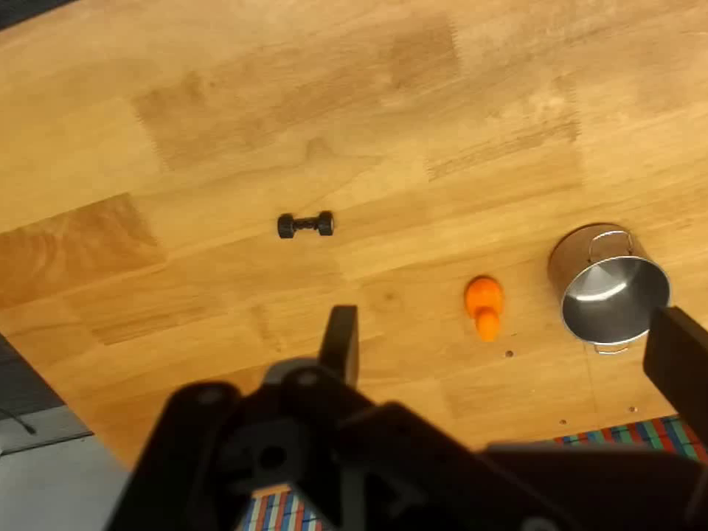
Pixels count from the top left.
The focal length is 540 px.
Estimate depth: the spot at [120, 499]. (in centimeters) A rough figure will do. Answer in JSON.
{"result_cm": 9}
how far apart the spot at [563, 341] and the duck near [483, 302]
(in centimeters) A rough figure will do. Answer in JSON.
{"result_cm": 12}
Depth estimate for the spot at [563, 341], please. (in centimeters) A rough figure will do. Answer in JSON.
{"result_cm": 56}
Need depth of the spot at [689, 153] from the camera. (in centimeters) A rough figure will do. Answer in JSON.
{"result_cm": 44}
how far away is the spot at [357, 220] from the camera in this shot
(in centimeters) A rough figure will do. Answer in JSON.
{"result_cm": 51}
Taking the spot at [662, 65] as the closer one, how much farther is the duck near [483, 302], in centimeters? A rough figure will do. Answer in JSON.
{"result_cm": 10}
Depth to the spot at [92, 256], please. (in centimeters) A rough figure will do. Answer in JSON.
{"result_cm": 56}
